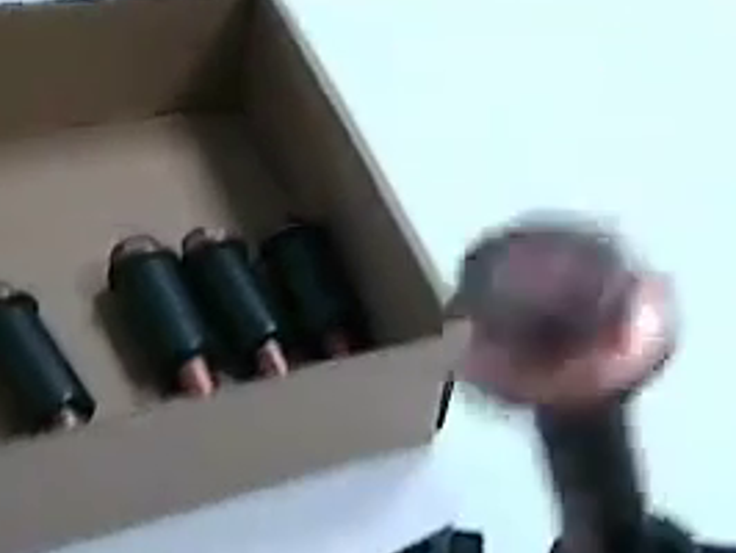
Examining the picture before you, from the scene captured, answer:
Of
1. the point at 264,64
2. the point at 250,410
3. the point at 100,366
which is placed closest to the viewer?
the point at 250,410

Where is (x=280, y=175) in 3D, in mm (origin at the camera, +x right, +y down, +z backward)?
(-28, -33, -418)

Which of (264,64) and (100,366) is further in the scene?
(264,64)

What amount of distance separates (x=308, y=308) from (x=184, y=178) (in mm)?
77

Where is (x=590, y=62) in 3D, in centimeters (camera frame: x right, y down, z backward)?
(8.5, -8.3, -47.9)

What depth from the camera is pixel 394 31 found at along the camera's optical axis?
18.85 inches

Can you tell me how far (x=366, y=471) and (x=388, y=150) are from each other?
131 millimetres

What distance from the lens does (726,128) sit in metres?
0.46

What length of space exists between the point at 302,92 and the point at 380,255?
66 millimetres

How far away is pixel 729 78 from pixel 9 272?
0.27m

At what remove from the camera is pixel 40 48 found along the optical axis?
400 millimetres

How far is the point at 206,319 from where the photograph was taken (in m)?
0.36

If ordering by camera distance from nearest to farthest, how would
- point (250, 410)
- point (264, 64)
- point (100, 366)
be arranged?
point (250, 410) < point (100, 366) < point (264, 64)

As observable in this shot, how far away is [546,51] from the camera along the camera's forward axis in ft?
1.58

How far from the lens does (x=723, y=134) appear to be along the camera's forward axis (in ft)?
1.51

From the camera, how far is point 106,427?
29.4 cm

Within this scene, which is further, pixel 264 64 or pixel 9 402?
pixel 264 64

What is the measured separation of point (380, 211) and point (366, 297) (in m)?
0.03

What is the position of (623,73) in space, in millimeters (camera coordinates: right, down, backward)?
(98, -78, -477)

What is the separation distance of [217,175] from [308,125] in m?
0.04

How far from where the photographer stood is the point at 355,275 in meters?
0.37

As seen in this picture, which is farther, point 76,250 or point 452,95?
point 452,95

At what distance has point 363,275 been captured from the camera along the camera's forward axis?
0.37 metres
